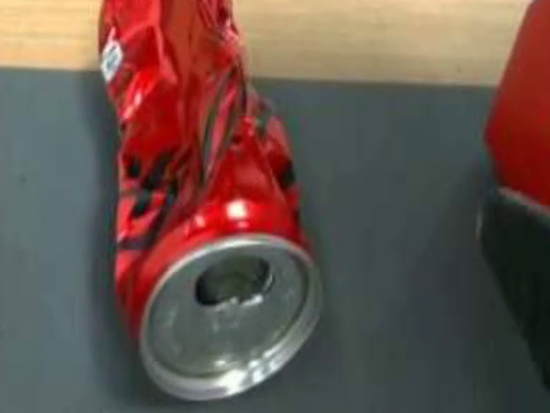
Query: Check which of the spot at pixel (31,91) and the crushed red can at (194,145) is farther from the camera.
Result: The spot at pixel (31,91)
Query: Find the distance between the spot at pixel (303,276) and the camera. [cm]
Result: About 20.0 centimeters
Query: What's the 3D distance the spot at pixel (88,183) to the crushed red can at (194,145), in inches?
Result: About 2.8 inches
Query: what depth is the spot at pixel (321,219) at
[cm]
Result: About 26.8 centimeters
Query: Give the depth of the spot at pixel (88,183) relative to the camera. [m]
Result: About 0.263 meters
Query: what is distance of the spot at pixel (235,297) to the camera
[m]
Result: About 0.201 meters
